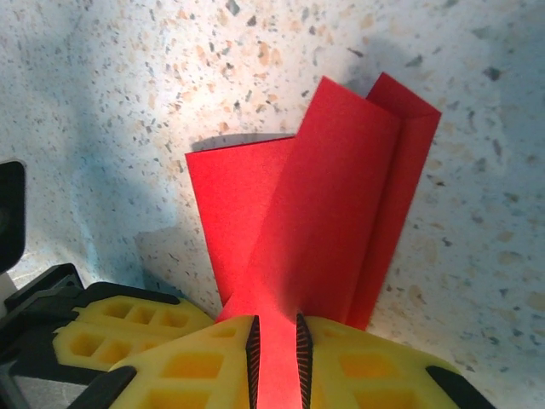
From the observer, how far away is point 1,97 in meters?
0.214

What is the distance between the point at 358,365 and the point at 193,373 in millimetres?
35

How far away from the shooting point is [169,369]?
66 millimetres

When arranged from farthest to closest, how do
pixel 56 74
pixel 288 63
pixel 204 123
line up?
1. pixel 56 74
2. pixel 204 123
3. pixel 288 63

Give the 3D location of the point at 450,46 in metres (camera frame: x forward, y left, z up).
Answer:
(0.062, -0.033, 0.030)

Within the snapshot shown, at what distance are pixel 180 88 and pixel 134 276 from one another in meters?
0.107

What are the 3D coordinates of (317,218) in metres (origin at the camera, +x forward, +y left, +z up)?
(0.083, -0.011, -0.003)

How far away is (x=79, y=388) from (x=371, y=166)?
0.104 m

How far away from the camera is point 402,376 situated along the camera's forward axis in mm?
60

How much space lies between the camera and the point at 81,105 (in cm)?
15.3

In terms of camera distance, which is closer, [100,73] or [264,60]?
[264,60]

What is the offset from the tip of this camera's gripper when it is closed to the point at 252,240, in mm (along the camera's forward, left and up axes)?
(15, 8, 24)

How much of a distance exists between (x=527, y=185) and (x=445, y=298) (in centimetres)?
3.1

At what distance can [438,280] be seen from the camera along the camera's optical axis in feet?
0.252

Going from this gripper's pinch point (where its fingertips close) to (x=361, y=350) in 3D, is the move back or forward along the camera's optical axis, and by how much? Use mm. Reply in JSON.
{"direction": "back", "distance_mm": 23}

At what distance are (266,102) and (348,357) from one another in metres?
0.066

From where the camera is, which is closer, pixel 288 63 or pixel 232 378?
pixel 232 378

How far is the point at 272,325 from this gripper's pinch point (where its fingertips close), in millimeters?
19

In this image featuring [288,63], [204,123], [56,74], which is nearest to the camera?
[288,63]

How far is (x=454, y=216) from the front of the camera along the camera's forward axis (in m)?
0.070

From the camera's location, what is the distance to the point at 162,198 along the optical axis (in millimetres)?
136

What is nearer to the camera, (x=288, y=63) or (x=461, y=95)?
(x=461, y=95)

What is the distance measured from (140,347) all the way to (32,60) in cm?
15.7

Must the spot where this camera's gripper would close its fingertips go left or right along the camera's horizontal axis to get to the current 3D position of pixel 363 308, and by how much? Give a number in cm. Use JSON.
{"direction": "right", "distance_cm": 2.3}

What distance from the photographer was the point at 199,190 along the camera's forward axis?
11.6 centimetres

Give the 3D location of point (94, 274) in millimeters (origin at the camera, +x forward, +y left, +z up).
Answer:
(208, 113, -42)

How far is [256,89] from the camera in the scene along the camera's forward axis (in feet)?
0.300
